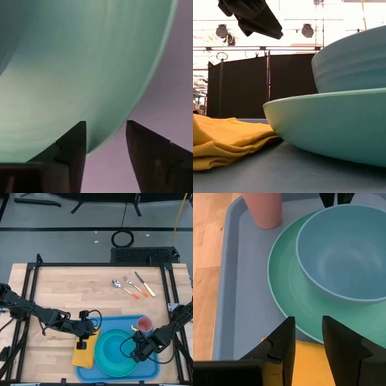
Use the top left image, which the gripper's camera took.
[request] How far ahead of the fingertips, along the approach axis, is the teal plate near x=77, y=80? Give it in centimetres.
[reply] Still 2.1cm.
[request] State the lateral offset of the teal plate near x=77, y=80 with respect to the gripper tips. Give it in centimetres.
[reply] It's 1.9cm to the left.
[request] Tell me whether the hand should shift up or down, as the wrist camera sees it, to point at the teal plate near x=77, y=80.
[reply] I'd say up.
